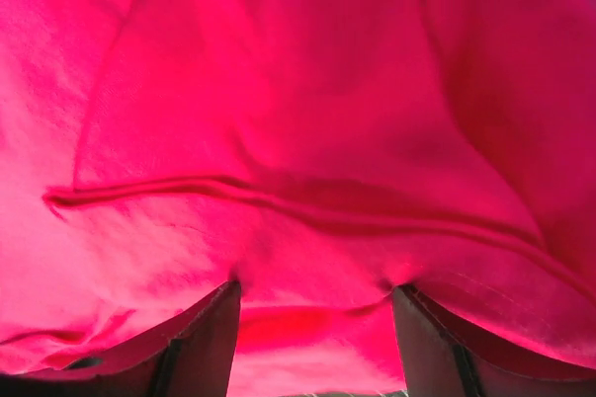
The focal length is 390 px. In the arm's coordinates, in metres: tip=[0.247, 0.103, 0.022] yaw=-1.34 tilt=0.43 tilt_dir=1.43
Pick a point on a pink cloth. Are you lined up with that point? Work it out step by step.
Pink cloth: pixel (330, 152)
Going straight down, the gripper lands at: (319, 284)
Gap right in the image ≈ 0.001 m
Gap up in the image ≈ 0.053 m
Image right, in the arm's axes = (cos(yaw), sin(yaw)) = (cos(-1.34), sin(-1.34)) = (0.229, -0.973)
Image up, in the arm's axes = (-sin(yaw), cos(yaw)) = (0.973, 0.229)
Move = gap right · image right + gap up · image up = 0.001 · (0.229, -0.973) + 0.053 · (0.973, 0.229) = (0.052, 0.011) m
Goal = tip + move = (0.247, 0.103) + (0.052, 0.011) = (0.299, 0.114) m
Distance to move = √(0.052² + 0.011²) = 0.053 m
Lined up (within 0.02 m)? 0.053 ≥ 0.02, so no
